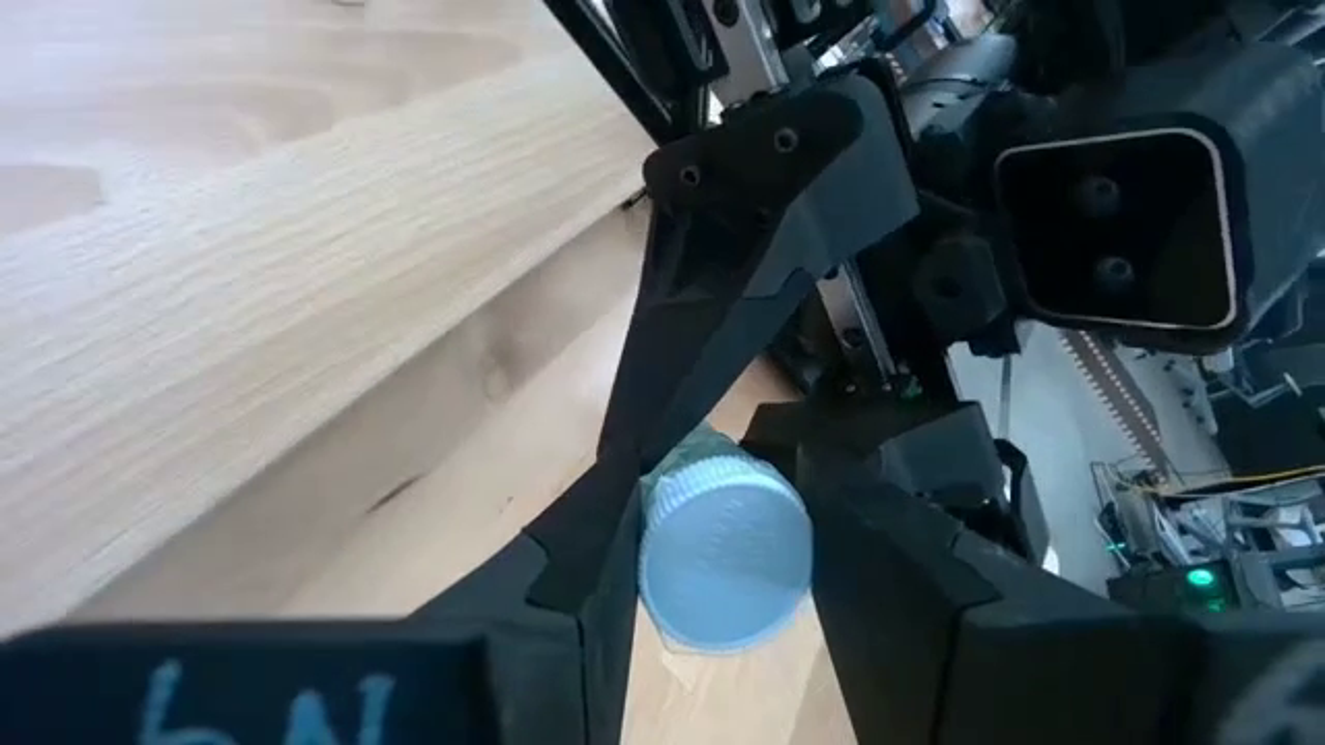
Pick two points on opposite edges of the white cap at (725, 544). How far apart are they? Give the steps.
True span ≈ 2.8 cm
Edges: (725, 456), (725, 650)
Span in the image = 650 - 456 = 194 px
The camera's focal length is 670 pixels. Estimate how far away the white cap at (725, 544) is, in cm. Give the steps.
Distance from the camera = focal length · true span / span in the image = 670 · 2.8 / 194 = 9.7 cm
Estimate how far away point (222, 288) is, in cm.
21.9
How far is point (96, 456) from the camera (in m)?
0.179
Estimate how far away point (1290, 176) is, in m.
0.123
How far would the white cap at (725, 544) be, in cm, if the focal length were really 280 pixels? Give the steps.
Distance from the camera = focal length · true span / span in the image = 280 · 2.8 / 194 = 4.0 cm
